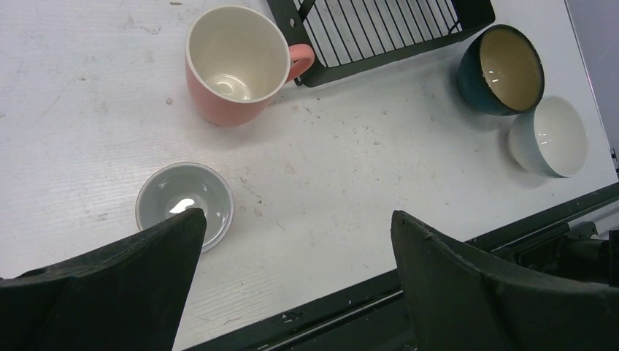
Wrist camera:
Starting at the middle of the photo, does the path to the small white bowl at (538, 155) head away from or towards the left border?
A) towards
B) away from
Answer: B)
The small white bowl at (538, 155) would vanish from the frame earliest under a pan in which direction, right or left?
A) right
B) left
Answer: B)
